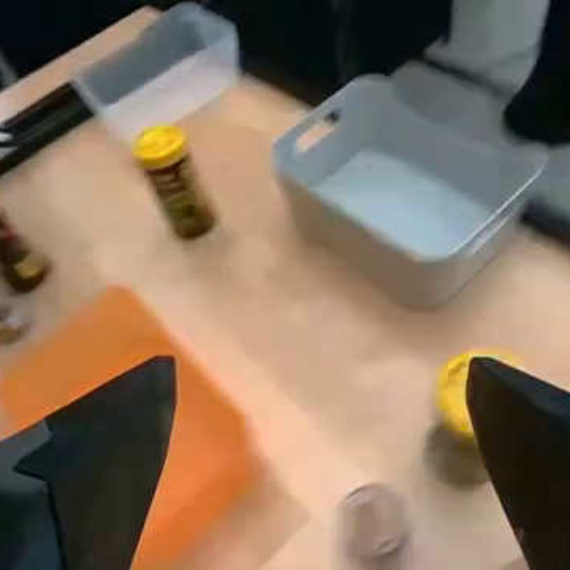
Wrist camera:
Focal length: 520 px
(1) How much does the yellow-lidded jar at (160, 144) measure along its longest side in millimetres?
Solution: ~109 millimetres.
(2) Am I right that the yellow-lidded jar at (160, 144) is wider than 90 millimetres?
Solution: Nope.
